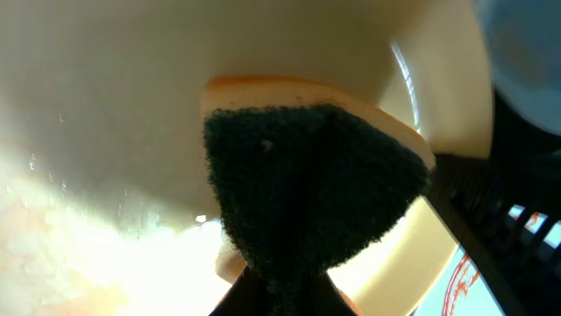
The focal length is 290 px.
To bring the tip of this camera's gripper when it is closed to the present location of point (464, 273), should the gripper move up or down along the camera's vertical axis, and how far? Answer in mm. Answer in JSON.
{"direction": "down", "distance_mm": 29}

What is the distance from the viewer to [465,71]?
3.63 inches

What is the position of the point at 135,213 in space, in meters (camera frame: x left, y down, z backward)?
(0.048, 0.018, -0.092)

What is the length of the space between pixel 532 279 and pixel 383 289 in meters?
0.064

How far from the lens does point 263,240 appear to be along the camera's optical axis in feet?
0.240

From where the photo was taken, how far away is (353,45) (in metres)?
0.090

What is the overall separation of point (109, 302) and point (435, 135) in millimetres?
131

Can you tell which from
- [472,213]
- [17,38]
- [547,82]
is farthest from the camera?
[547,82]

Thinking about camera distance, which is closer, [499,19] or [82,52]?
[82,52]

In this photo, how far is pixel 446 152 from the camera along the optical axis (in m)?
0.094

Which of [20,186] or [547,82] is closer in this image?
[20,186]

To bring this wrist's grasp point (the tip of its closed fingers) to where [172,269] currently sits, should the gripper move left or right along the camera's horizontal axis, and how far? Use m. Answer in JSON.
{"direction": "left", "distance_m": 0.040}

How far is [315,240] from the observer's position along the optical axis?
7.3cm

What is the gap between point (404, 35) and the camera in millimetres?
92

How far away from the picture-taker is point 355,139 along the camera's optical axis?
0.071 metres

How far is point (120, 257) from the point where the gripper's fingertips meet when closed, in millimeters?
54

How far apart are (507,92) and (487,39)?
0.024 m

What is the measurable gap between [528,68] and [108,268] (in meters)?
0.165

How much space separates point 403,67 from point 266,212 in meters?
0.068

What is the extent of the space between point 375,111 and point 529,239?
6.0 cm

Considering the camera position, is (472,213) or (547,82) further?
(547,82)

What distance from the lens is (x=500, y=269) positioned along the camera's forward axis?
0.257 ft

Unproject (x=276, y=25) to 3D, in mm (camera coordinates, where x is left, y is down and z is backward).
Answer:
(2, -38, -81)

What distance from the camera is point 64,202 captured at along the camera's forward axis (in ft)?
0.265

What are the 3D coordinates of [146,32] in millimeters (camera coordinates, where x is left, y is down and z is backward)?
(33, -31, -69)

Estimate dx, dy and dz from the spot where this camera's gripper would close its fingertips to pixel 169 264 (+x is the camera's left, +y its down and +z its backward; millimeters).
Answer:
(41, 5, -9)

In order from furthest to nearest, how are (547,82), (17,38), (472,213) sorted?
(547,82) > (472,213) > (17,38)
